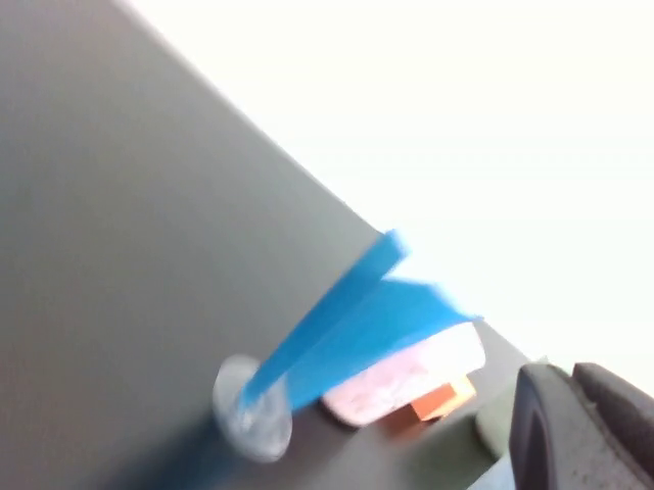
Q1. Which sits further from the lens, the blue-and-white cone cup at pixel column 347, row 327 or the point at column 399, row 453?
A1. Between the point at column 399, row 453 and the blue-and-white cone cup at pixel column 347, row 327, the greater distance from the camera belongs to the point at column 399, row 453.

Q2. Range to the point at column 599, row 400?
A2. From where the picture was taken, the point at column 599, row 400 is about 3.8 in away.

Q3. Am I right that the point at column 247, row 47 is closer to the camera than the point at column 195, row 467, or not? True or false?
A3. False.

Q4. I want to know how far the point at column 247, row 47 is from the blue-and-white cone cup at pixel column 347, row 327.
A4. The blue-and-white cone cup at pixel column 347, row 327 lies at a distance from the point at column 247, row 47 of about 15.6 in.

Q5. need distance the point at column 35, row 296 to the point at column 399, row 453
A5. Measured point to point, the point at column 35, row 296 and the point at column 399, row 453 are 10.4 in apart.

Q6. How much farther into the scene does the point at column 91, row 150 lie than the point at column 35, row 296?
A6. The depth of the point at column 91, row 150 exceeds that of the point at column 35, row 296 by 4.2 in.

